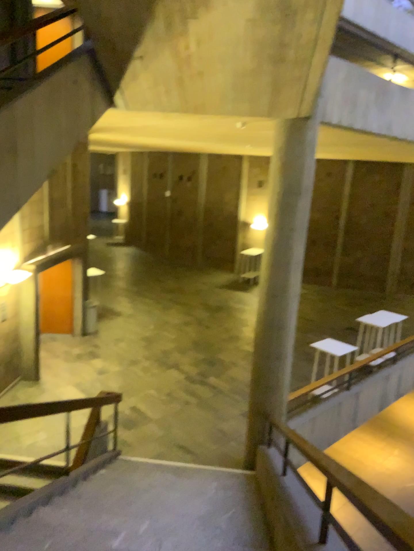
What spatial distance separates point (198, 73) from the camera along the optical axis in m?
4.80

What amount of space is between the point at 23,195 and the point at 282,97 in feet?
9.43

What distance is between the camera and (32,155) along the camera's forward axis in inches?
146

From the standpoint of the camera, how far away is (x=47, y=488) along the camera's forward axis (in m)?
3.88

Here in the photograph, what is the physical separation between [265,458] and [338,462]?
8.18ft

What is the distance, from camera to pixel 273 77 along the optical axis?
4.68m

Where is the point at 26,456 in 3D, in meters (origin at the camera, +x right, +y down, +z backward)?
(-1.48, 1.53, -3.79)

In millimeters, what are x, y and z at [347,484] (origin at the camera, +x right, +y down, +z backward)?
(554, 846, -1818)

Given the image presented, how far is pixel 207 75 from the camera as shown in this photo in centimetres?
482

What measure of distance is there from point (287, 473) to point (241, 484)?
1522 mm

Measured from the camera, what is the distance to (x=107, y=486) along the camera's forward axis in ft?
14.3

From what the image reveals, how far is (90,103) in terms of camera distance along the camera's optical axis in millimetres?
4754

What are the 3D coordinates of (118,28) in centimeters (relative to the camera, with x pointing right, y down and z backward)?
(-80, -221, -422)

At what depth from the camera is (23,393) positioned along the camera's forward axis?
420 cm

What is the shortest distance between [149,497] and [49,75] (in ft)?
12.6

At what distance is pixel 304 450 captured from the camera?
2.62 metres
